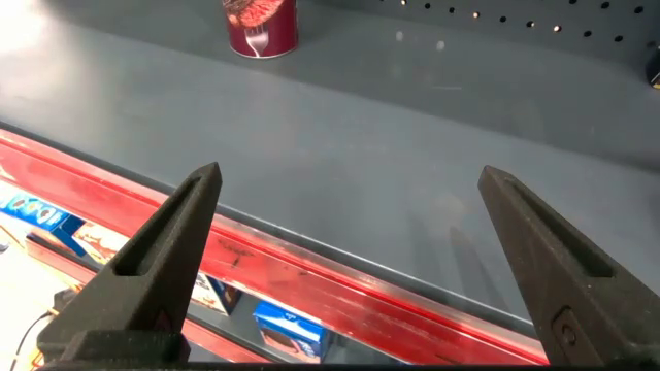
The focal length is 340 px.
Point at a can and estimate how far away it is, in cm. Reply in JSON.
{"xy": [262, 20], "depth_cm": 27.1}
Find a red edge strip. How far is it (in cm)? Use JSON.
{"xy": [402, 324], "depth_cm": 16.7}
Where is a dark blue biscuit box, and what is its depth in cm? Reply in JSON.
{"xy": [294, 335], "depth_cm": 44.2}
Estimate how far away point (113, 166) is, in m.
0.208
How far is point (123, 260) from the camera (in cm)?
7.7
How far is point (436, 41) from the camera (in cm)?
32.0
